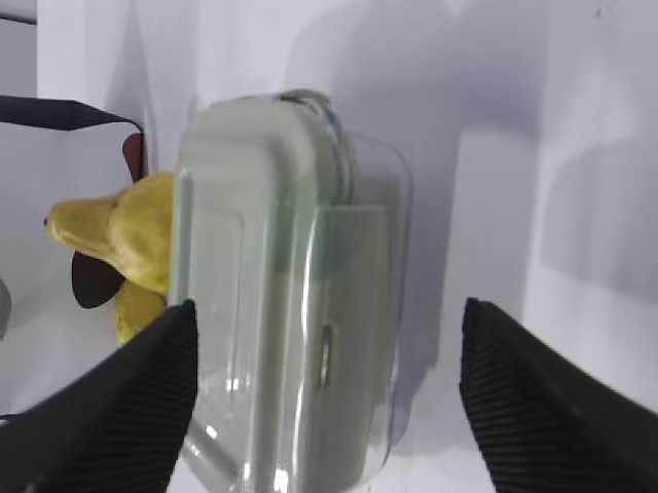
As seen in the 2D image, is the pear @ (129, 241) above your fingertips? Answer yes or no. Yes.
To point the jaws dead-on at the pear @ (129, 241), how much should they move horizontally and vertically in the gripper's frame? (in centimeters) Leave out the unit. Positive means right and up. -10, -4
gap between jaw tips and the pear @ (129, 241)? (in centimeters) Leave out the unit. 17
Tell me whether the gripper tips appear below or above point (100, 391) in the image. Above.
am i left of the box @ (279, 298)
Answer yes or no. No.
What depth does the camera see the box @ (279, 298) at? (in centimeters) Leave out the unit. 15
